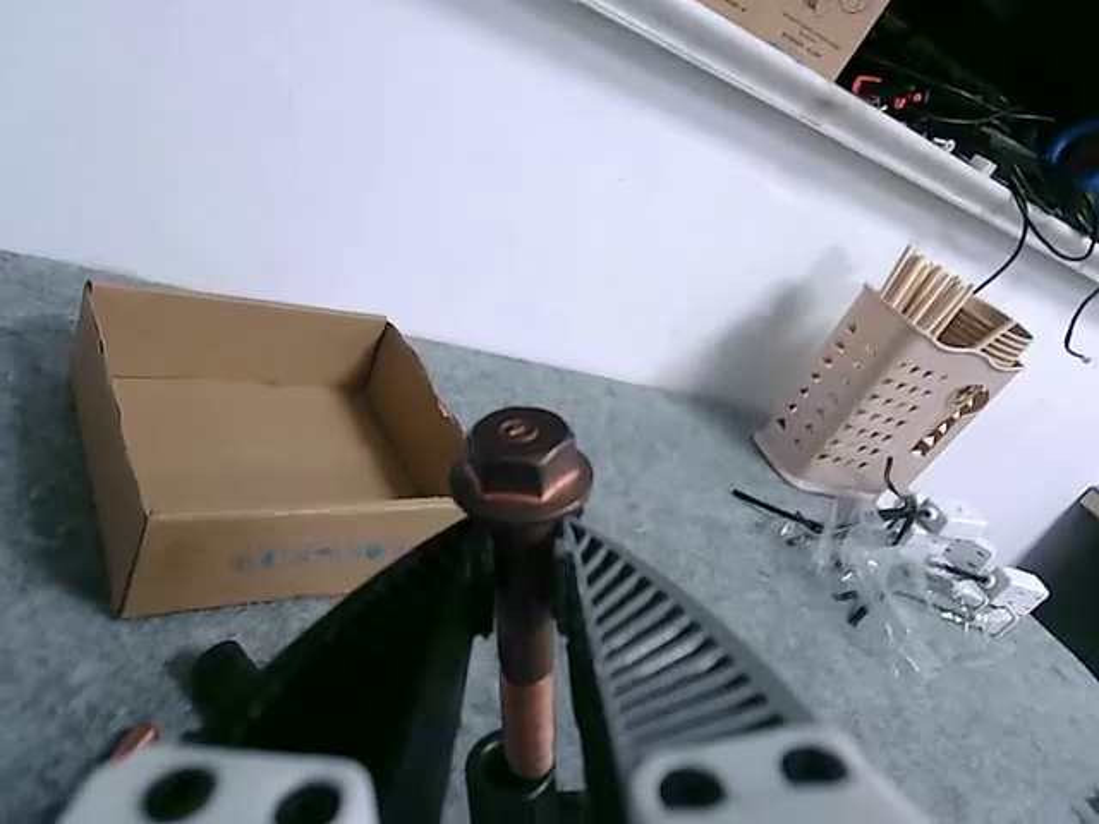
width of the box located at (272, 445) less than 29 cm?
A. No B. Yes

B

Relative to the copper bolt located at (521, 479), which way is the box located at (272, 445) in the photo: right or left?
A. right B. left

B

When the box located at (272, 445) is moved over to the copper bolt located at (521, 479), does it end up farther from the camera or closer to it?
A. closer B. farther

A

